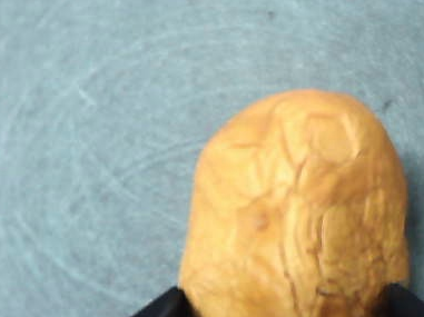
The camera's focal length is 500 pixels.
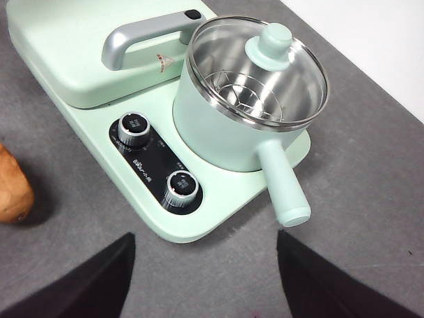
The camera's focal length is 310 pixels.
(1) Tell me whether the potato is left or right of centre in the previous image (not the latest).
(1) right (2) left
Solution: (1)
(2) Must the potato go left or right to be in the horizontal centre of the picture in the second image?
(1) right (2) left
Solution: (1)
